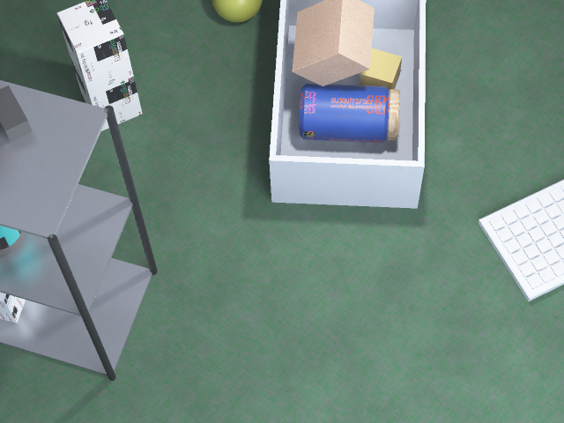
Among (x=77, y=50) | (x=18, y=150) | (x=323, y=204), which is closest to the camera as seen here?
(x=18, y=150)

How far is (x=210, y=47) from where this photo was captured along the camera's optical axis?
1.854m

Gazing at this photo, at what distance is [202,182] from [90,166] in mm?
160

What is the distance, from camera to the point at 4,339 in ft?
5.418

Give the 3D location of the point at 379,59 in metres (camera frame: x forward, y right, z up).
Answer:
(1.780, 0.137, 0.214)

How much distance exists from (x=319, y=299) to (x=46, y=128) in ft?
1.674

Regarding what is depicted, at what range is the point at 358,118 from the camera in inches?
67.43

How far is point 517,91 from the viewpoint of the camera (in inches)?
71.25

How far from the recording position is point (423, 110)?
1660mm

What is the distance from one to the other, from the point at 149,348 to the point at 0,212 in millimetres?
434

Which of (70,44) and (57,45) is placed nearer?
(70,44)

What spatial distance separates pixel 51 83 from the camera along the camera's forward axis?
1832 mm

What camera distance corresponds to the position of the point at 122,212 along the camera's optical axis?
1497 millimetres

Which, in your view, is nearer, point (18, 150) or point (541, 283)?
point (18, 150)

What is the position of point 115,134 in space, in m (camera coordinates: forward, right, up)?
(1.355, -0.179, 0.083)

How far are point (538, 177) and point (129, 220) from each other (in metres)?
0.568

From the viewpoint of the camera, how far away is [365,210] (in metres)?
1.730
